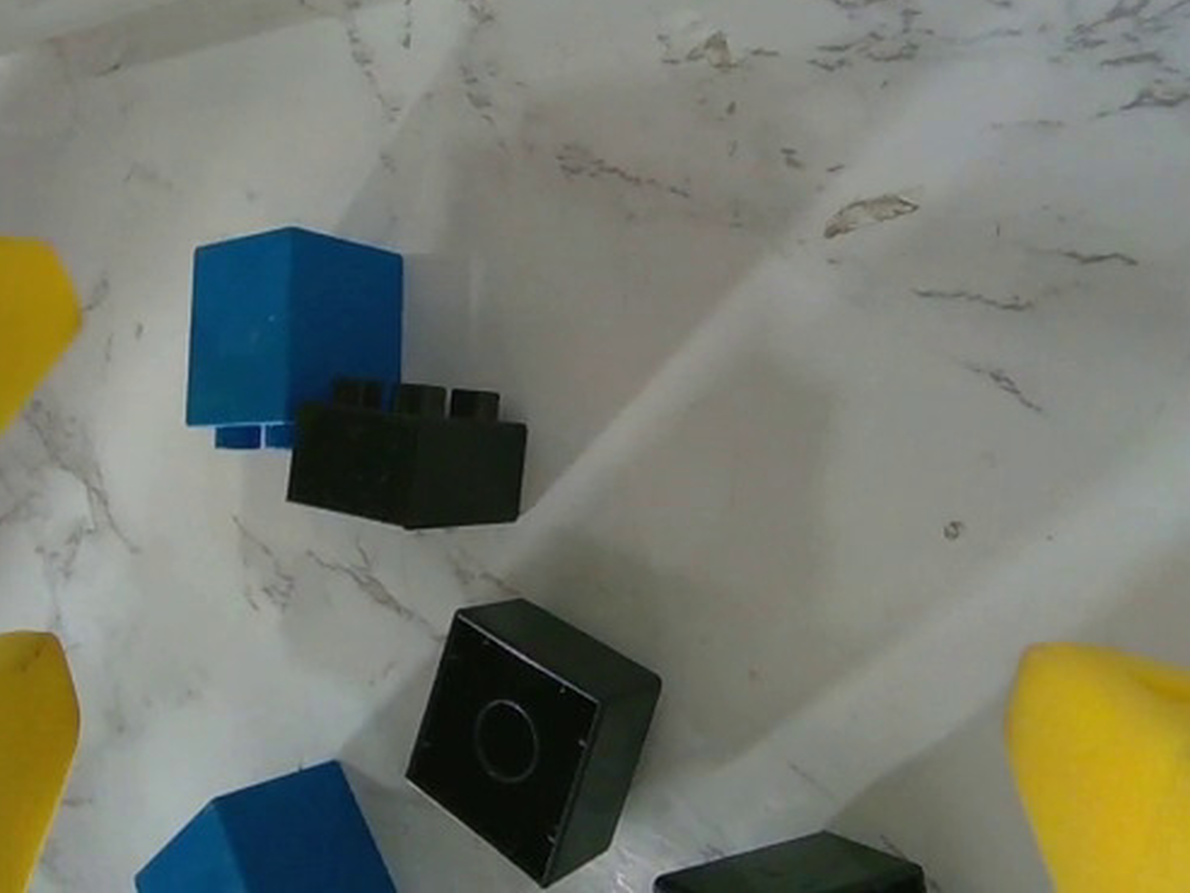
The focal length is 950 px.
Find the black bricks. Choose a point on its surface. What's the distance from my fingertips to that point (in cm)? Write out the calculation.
Where the fingertips would meet: at (541, 688), depth ≈ 9.3 cm
Black bricks: at (529, 737), depth ≈ 15.0 cm
Forward = object depth - fingertip depth = 15.0 - 9.3 = 5.7 cm
Right of the fingertips ≈ -0.1 cm
Down from the fingertips ≈ 3.0 cm
Distance = √(forward² + right² + down²) = √(5.7² + (-0.1)² + 3.0²) = 6.4 cm
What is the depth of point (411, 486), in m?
0.158
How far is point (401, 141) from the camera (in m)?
0.214
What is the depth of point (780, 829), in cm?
14.7
